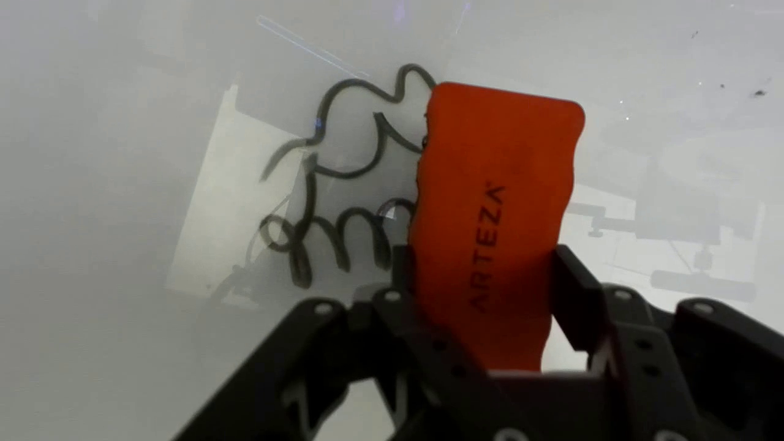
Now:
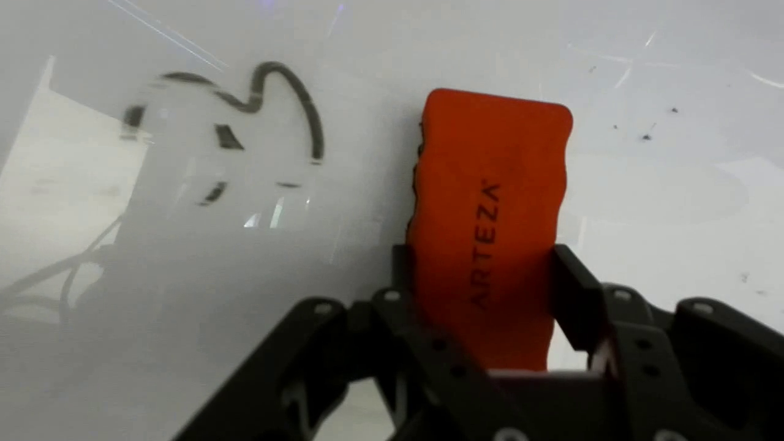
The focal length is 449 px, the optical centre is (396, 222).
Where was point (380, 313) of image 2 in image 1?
on the gripper
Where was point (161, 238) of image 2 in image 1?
[338, 197]
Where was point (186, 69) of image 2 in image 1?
[352, 77]
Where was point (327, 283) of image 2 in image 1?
hidden
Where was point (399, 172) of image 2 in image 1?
hidden
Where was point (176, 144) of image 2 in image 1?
[346, 131]
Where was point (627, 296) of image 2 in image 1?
on the gripper
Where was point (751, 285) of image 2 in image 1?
out of view
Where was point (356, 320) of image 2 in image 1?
on the gripper
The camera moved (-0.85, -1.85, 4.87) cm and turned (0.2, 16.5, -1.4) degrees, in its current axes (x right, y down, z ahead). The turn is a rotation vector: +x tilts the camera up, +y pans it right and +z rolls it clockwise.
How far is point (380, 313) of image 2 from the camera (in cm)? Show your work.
Same point in image 1: it moves with the camera, so can't triangulate
Depth by eye ≈ 11.6 cm
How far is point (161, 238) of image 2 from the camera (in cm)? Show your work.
Same point in image 1: (338, 197)
Lens distortion: small
Corrected for the turn = (338, 197) rotated by (-0.2, -16.5, 1.4) degrees = (198, 193)
Parallax in y = 193 - 238 = -45 px
Pixels from centre = 193 - 222 = -29 px
Depth = (focal length · move down - pixels from centre · move ahead) / parallax = (449 · (-1.85) - (-29) · 4.87) / (-45) = (-830.65 - (-141.23)) / (-45) = -689.42 / (-45) = 15.3 cm
